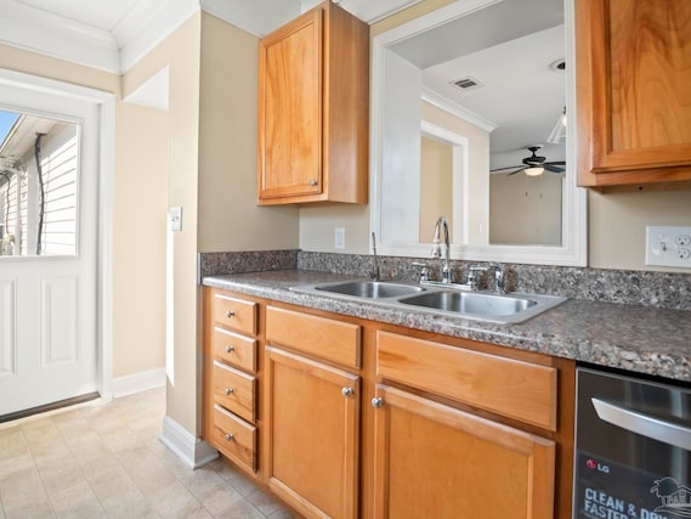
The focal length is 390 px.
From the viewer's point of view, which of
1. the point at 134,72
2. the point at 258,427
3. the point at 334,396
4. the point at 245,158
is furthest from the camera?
the point at 134,72

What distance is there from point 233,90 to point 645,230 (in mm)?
1873

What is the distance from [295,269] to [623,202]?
1584mm

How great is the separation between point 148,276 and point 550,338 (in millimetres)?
2668

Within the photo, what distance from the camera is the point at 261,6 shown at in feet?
6.88

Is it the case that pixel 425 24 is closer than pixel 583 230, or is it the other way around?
pixel 583 230

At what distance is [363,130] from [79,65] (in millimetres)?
1940

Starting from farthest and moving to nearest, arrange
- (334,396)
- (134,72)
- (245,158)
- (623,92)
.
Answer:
(134,72), (245,158), (334,396), (623,92)

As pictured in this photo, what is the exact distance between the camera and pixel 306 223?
7.69 feet

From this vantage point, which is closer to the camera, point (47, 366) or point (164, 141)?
point (47, 366)

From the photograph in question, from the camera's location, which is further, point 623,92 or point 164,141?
point 164,141

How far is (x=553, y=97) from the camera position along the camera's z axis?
168 centimetres

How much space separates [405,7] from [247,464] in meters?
2.13

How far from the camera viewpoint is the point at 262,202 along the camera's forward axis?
83.9 inches

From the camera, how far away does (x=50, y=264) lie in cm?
242

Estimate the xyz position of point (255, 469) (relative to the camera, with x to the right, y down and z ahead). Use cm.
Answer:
(-37, 86, 160)

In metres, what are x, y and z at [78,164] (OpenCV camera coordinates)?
(-1.74, -0.62, 2.50)

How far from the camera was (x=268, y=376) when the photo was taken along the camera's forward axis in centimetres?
154

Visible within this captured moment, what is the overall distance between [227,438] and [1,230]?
185cm

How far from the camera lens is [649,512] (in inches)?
29.4

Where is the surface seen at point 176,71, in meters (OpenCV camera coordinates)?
(-0.90, -1.00, 2.06)

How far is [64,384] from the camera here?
2493 mm

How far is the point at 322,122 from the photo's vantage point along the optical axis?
179 cm
